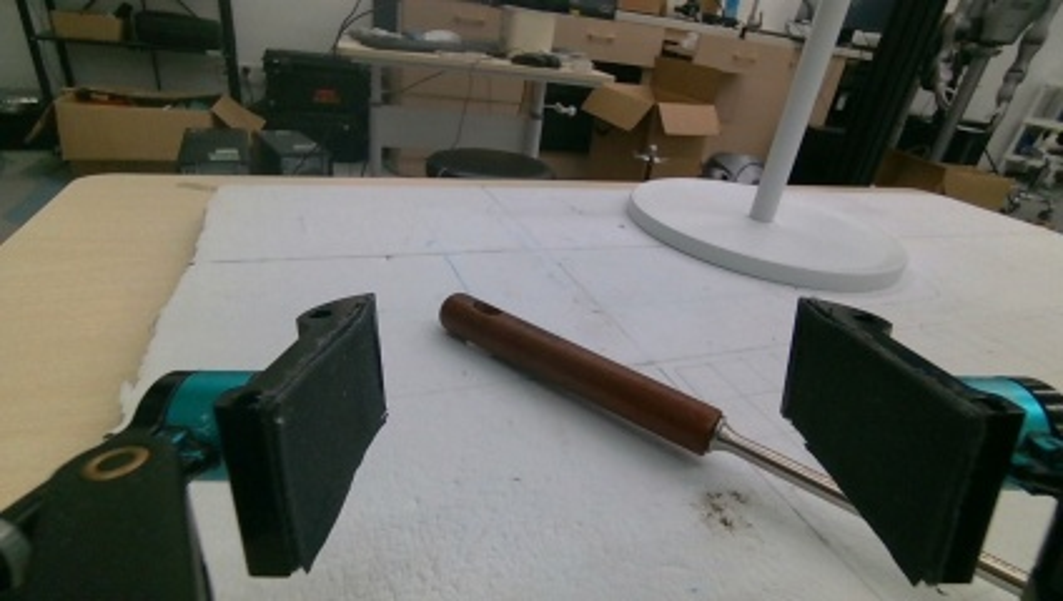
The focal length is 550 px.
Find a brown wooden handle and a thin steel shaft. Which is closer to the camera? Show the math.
Brown wooden handle: pixel (663, 409), depth ≈ 19.1 cm
Thin steel shaft: pixel (999, 572), depth ≈ 14.4 cm
Compare the depths: 14.4 < 19.1
Answer: thin steel shaft
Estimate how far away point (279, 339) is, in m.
0.230
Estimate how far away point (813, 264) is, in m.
0.359
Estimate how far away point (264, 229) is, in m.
0.328
